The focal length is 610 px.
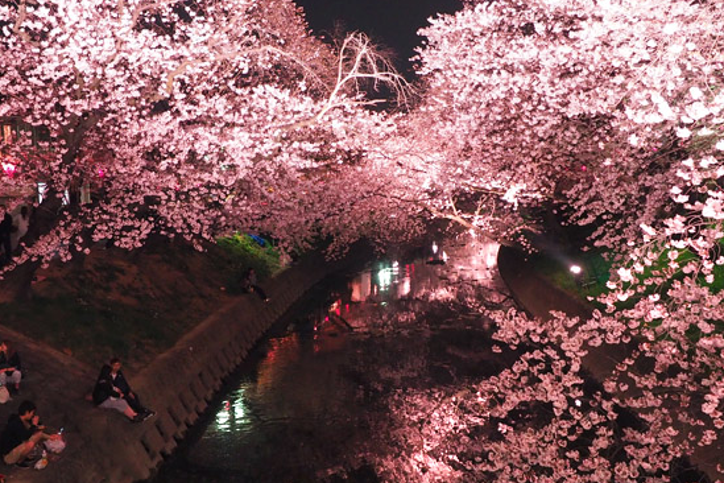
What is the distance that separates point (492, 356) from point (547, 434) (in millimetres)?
8503

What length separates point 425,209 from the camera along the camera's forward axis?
31.0 metres

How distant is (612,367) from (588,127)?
25.2 feet

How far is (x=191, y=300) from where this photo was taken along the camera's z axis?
22304 mm

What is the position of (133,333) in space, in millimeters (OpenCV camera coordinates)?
(-6684, 2687, 17468)

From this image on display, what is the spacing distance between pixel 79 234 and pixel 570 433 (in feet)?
49.8

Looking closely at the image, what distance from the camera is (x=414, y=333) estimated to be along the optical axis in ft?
83.1

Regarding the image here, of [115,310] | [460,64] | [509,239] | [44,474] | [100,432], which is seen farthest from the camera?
[509,239]

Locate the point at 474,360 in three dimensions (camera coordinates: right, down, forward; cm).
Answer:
(389, 417, 2128)

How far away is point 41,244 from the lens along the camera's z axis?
1604 centimetres

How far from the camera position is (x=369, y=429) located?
15.5 meters

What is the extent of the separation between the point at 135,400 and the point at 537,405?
33.6 feet

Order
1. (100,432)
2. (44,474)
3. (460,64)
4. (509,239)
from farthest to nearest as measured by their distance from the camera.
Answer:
1. (509,239)
2. (460,64)
3. (100,432)
4. (44,474)

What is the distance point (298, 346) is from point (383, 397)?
6842 millimetres

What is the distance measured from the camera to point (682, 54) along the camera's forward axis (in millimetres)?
11320

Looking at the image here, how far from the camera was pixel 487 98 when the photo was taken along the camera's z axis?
21.3 meters

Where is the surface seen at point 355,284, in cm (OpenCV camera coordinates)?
(-44, 271, 3820)

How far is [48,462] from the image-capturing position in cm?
1045

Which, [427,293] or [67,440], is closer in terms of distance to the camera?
[67,440]

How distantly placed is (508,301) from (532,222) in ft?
17.8

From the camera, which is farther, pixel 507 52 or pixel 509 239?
pixel 509 239

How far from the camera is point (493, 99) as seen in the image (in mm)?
21949
